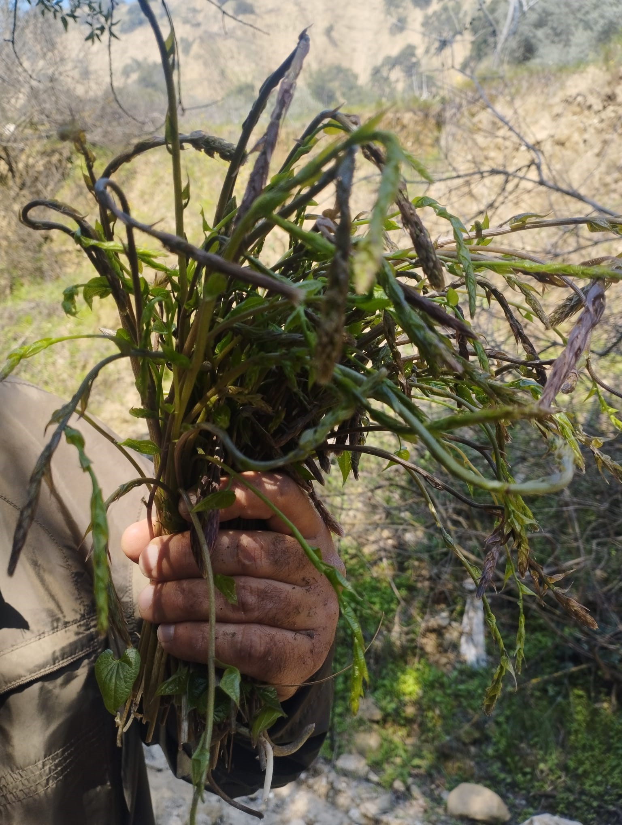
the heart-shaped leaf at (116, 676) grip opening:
0.8 inches
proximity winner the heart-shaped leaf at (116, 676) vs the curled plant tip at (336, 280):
the curled plant tip
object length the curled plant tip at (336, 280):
3.0 inches
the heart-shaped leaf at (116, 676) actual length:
1.2 inches
